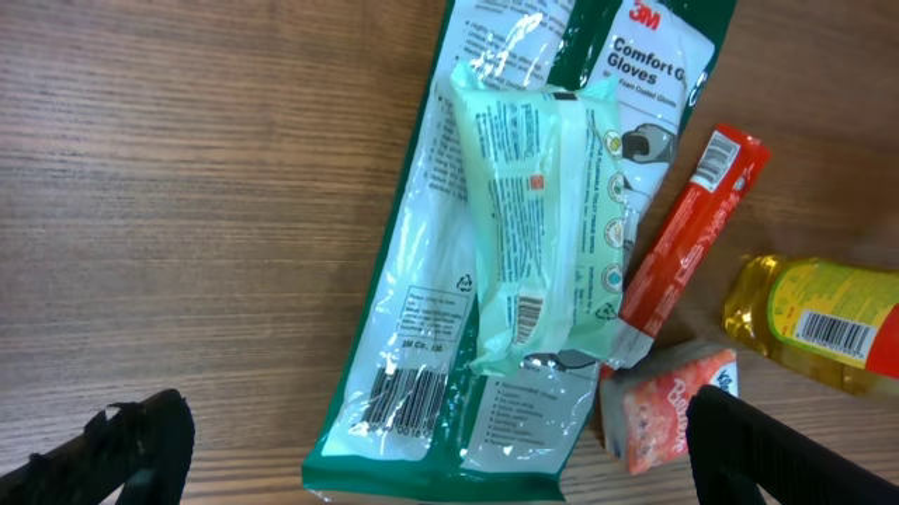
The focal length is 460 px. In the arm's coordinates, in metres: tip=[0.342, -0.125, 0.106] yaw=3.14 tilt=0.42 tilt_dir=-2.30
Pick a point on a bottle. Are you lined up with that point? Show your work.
Bottle: at (808, 317)
Going straight down, the gripper lands at: (380, 297)
Offset right in the image ~ 0.212 m
Offset up in the image ~ -0.018 m
Image right, in the arm's axes = (cos(yaw), sin(yaw)) = (cos(3.14), sin(3.14)) = (-1.000, 0.002)
Image up, in the arm's axes = (-sin(yaw), cos(yaw)) = (-0.002, -1.000)
Move = offset right * image right + offset up * image up = 0.212 * (-1.000, 0.002) + (-0.018) * (-0.002, -1.000) = (-0.212, 0.018) m
New position = tip + move = (0.342, -0.125) + (-0.212, 0.018) = (0.130, -0.107) m
Distance to move = sqrt((-0.212)**2 + 0.018**2) = 0.213 m
Lined up (within 0.02 m)? 0.213 >= 0.02, so no
